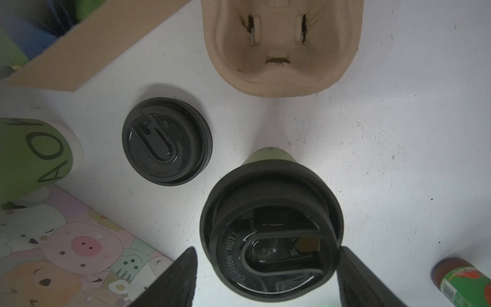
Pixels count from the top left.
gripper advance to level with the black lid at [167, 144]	98 mm
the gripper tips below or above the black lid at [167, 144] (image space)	below
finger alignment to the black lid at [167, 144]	left 92 mm, then up 22 mm
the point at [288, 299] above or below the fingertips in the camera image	below
